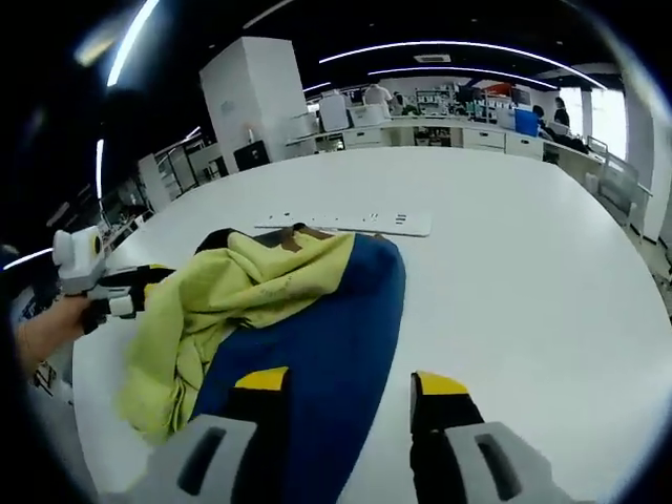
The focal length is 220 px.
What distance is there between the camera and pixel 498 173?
0.396 metres

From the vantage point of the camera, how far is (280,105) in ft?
7.114

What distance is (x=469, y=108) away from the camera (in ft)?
11.792

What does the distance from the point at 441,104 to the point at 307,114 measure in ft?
14.556

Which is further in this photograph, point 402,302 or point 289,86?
point 289,86

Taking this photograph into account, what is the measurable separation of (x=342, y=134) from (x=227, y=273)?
218.0 cm

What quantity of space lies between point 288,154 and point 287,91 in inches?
39.04

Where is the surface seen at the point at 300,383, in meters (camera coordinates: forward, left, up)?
(0.135, 0.031, -0.078)

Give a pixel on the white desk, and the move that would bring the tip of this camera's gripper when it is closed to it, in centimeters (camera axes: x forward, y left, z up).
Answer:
(504, 272), offset (5.5, -14.7, 5.3)

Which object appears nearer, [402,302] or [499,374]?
[499,374]

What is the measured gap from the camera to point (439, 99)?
4.133 m

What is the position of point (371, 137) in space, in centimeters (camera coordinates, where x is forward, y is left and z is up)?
(183.2, -23.3, 127.0)

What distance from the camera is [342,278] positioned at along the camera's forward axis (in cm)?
19.5

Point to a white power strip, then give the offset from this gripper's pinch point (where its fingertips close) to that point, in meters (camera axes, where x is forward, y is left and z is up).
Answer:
[347,222], offset (0.187, 0.011, 0.125)

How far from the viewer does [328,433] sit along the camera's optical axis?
10.8cm

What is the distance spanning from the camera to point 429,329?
0.159 meters

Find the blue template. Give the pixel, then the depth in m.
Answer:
(326, 347), 0.156 m

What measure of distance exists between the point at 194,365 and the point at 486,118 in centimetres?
588.1

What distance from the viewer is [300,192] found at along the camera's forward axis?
0.476 m

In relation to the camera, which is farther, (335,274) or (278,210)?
(278,210)
